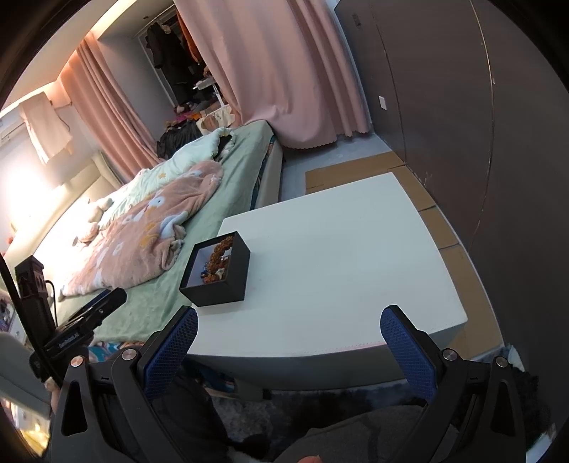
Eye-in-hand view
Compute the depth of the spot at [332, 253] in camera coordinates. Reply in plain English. Somewhere near 35.9 centimeters.
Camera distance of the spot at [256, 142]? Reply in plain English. Close to 109.8 centimeters.
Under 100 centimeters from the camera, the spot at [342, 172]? no
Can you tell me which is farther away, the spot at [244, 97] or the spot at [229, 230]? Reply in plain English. I think the spot at [244, 97].
